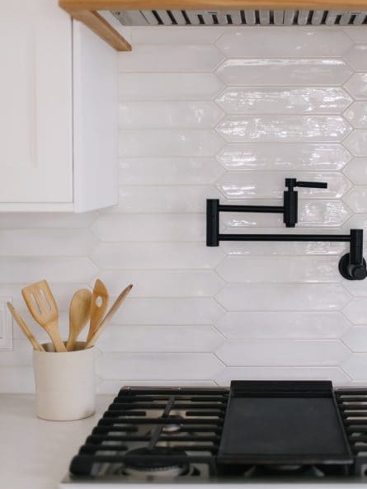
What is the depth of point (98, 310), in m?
2.041
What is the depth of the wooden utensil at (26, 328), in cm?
197.4
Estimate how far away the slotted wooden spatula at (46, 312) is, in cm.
200.2
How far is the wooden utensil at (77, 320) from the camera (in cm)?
203.7
